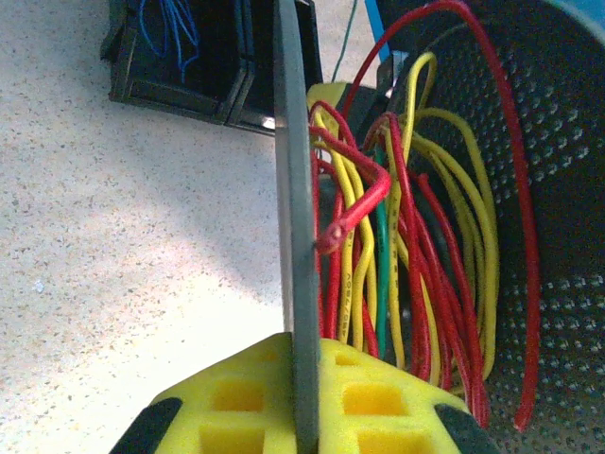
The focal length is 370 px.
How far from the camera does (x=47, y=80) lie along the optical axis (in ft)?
1.064

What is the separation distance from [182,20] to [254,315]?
354 millimetres

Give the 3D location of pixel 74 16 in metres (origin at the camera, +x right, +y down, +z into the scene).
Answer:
(-0.218, -0.201, 0.348)

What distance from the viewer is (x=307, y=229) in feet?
0.195

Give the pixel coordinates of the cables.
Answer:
[414,312]

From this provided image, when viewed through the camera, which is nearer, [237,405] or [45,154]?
[237,405]

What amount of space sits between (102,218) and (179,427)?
331 mm

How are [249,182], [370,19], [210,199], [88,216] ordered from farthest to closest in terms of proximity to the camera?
[370,19] > [249,182] > [210,199] > [88,216]

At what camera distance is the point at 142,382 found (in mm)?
341

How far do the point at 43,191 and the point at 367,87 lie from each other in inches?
12.14

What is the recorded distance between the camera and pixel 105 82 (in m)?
0.359

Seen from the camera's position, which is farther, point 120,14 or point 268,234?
point 268,234

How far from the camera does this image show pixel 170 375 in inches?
14.19

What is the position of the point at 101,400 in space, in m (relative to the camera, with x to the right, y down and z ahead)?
(-0.174, 0.151, 0.316)

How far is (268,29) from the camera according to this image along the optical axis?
0.513 m

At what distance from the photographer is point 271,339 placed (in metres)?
0.089

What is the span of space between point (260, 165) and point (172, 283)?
19.1 centimetres

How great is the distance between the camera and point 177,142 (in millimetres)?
403
